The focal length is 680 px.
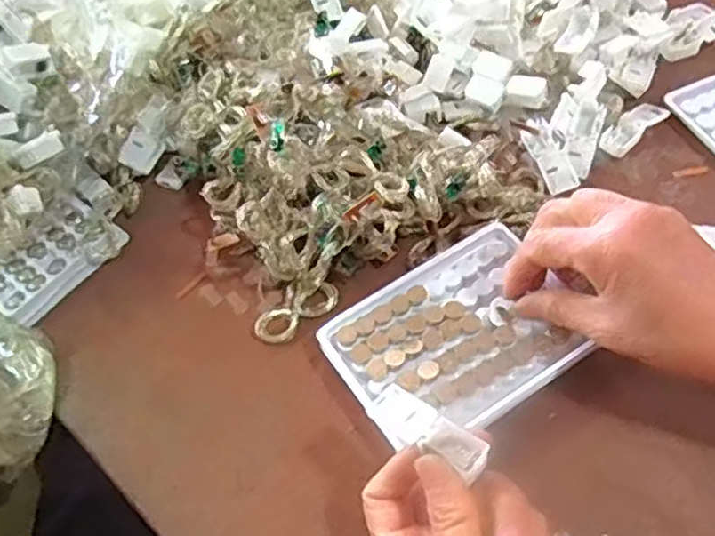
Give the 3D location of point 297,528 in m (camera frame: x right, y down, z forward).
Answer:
(-0.030, 0.130, 0.340)

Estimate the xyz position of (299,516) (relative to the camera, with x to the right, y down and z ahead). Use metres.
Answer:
(-0.029, 0.125, 0.343)

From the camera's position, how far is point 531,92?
46.5cm

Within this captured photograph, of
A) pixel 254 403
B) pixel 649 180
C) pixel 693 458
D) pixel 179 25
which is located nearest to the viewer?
pixel 693 458

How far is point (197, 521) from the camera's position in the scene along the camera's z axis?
1.142ft

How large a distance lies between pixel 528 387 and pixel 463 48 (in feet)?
0.84

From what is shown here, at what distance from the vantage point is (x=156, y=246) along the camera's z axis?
0.46 metres

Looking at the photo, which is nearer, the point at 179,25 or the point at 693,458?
the point at 693,458

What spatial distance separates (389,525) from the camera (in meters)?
0.30

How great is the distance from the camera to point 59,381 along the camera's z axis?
0.41 m

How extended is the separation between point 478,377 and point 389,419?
0.07 m

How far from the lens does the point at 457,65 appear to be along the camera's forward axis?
490mm

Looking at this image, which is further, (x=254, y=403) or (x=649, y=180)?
(x=649, y=180)

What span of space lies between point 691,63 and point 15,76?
0.46m

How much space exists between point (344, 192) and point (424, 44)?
0.17 meters

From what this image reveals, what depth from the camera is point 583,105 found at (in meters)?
0.46

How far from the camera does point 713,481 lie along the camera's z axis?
0.33 meters

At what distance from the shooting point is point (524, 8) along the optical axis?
1.650 feet

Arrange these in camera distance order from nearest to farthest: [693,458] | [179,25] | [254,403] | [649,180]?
[693,458] → [254,403] → [649,180] → [179,25]

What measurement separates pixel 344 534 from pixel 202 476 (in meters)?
0.09

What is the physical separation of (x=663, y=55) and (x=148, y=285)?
1.297ft

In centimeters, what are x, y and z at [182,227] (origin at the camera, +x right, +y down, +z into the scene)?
(-11.9, -2.8, 46.5)

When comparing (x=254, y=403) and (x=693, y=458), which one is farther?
(x=254, y=403)
